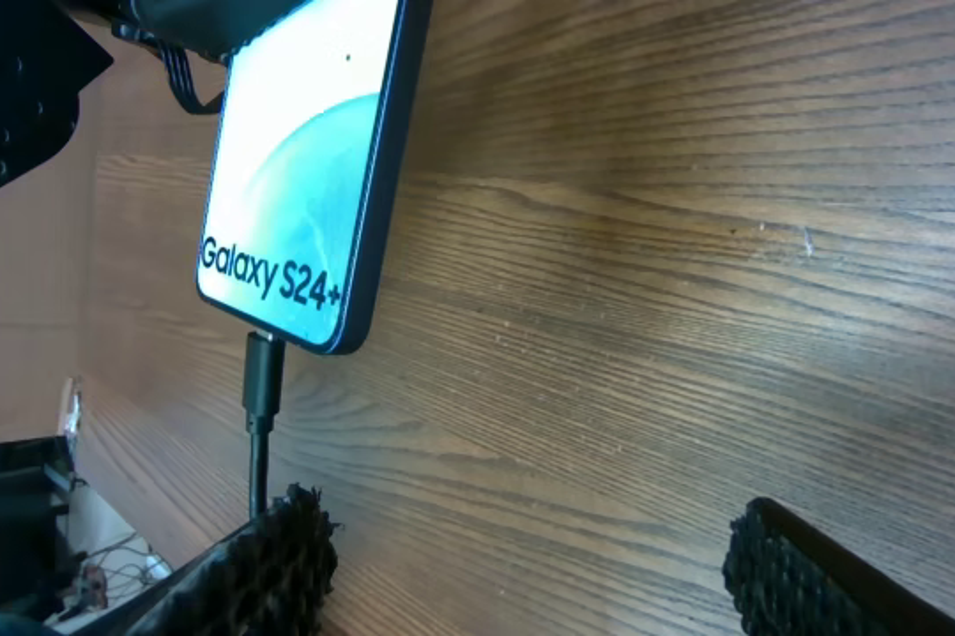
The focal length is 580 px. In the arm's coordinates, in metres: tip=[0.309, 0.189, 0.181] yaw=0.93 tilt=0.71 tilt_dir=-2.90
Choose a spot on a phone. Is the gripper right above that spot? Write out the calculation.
Phone: pixel (324, 73)
Going straight down, the gripper lands at: (783, 397)
Error right in the picture ≈ -0.062 m
Error up in the picture ≈ 0.090 m
Picture right, in the arm's axes = (cos(yaw), sin(yaw)) = (cos(0.93), sin(0.93)) = (0.598, 0.802)
Picture up, in the arm's axes = (-sin(yaw), cos(yaw)) = (-0.802, 0.598)
Move = error right × picture right + error up × picture up = -0.062 × (0.598, 0.802) + 0.090 × (-0.802, 0.598) = (-0.109, 0.004) m
New position = tip + move = (0.309, 0.189) + (-0.109, 0.004) = (0.200, 0.193) m
Length of the move = √((-0.109)² + 0.004²) = 0.109 m
Lined up (within 0.02 m)? 0.109 ≥ 0.02, so no
